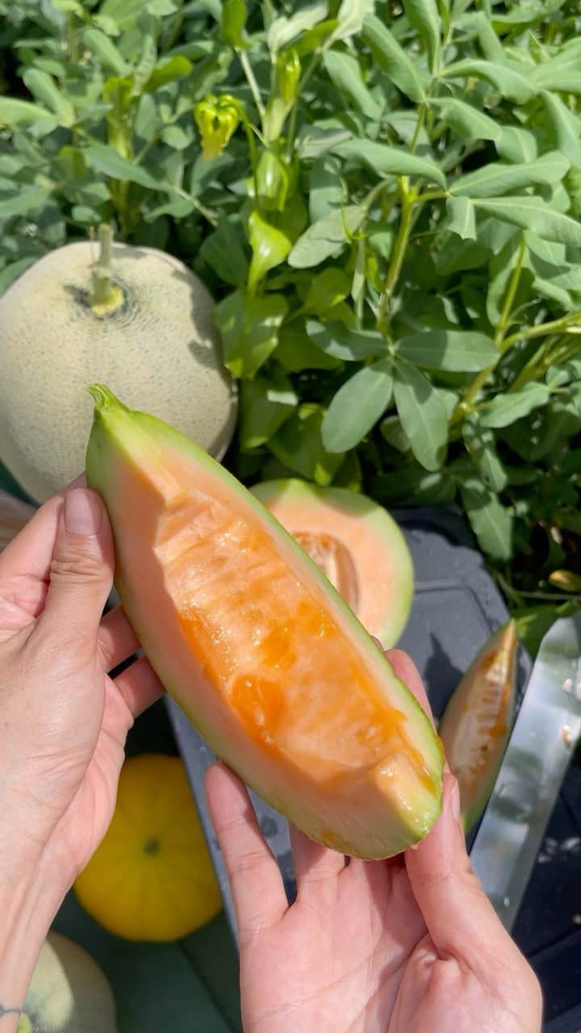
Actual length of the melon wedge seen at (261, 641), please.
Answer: 165 millimeters
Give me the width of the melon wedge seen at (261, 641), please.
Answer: 57 millimeters
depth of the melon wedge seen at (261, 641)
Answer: 347 millimeters
